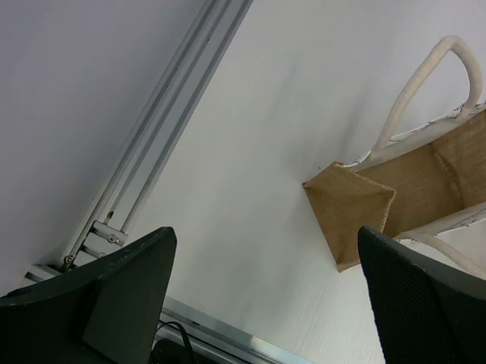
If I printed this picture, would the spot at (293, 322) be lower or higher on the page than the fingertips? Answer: lower
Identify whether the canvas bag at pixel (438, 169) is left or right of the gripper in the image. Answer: right
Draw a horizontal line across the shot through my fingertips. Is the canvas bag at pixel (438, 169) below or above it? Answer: above
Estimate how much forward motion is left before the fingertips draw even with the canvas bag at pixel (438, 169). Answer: about 10.0 in
